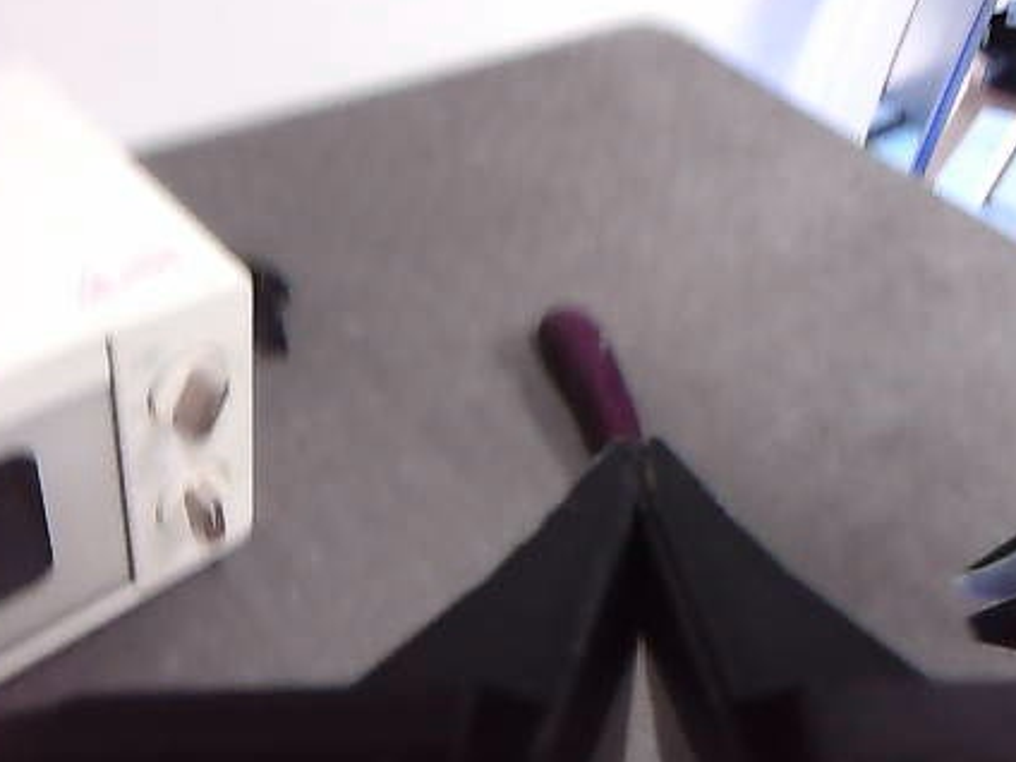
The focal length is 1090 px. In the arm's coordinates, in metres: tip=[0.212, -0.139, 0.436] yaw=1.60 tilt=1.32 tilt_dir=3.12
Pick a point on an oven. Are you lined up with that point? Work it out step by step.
Oven: at (20, 375)
Going straight down, the gripper lands: below the image
Gap right in the image ≈ -0.191 m
Gap up in the image ≈ 0.226 m
Image right, in the arm's axes = (cos(yaw), sin(yaw)) = (cos(1.60), sin(1.60)) = (-0.029, 1.000)
Image up, in the arm's axes = (-sin(yaw), cos(yaw)) = (-1.000, -0.029)
Move = gap right × image right + gap up × image up = -0.191 × (-0.029, 1.000) + 0.226 × (-1.000, -0.029) = (-0.220, -0.198) m
Target = tip + move = (0.212, -0.139) + (-0.220, -0.198) = (-0.008, -0.337) m
Length of the move = √((-0.220)² + (-0.198)²) = 0.296 m
Lined up (within 0.02 m)? 0.296 ≥ 0.02, so no
